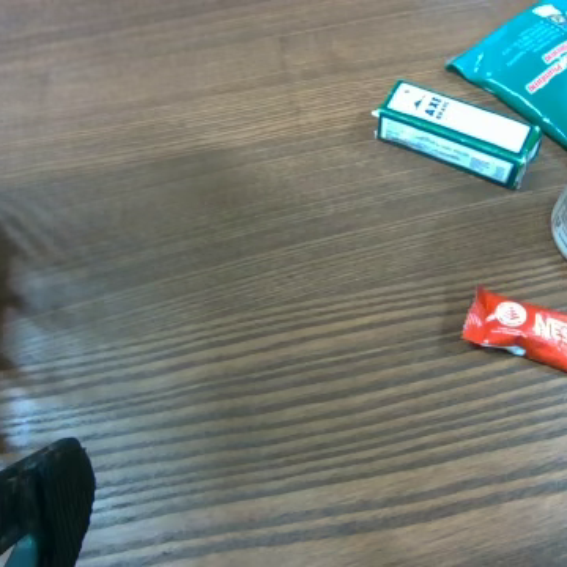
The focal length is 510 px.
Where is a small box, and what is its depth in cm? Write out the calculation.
Position in the image: (435, 125)
Endpoints: (380, 108), (530, 160)
Size in pixels = √((530 − 380)² + (160 − 108)²) = 159 px
Real size ≈ 9.3 cm
Distance = focal length × real size / size in pixels = 510 × 9.3 / 159 = 29.8 cm
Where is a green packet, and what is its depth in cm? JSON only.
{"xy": [564, 60], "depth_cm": 34.6}
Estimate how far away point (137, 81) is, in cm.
34.8
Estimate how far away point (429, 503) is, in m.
0.223
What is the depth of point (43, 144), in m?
0.318
